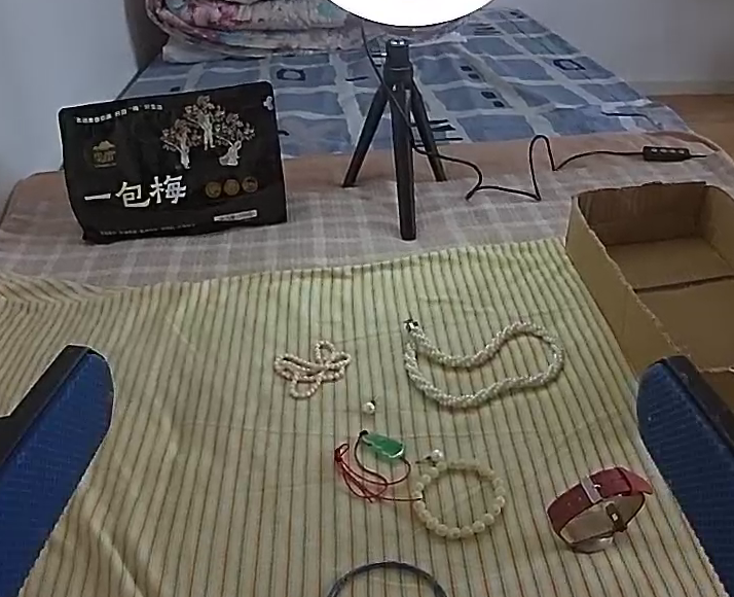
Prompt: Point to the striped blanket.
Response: (183,556)

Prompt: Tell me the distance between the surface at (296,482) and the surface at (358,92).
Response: 0.830 metres.

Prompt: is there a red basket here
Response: No.

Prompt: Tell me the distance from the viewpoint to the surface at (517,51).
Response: 1.308 metres.

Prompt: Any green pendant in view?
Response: Yes.

